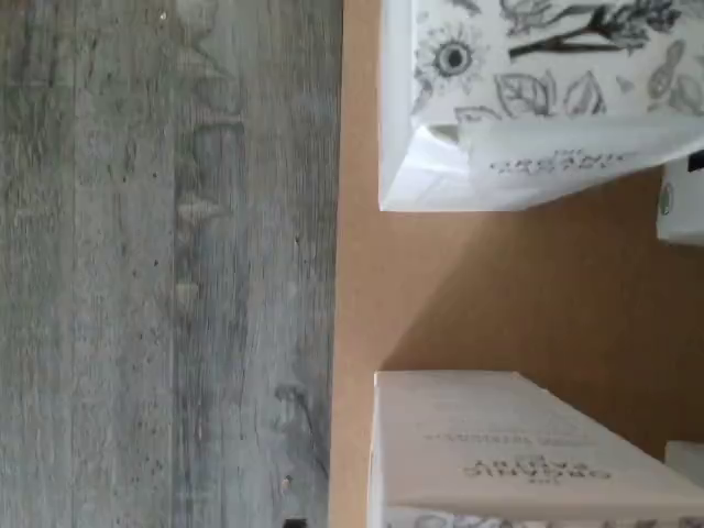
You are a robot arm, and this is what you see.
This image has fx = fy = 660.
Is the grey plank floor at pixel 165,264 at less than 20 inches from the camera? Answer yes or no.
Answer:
Yes.
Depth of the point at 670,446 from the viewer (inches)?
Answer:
11.8 inches.
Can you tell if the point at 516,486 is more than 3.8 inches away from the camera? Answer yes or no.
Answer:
Yes.
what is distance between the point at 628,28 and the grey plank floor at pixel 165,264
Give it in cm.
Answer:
30.1 centimeters.
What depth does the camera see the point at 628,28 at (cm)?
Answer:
11.7 centimeters.
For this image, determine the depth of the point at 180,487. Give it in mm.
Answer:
373 millimeters.
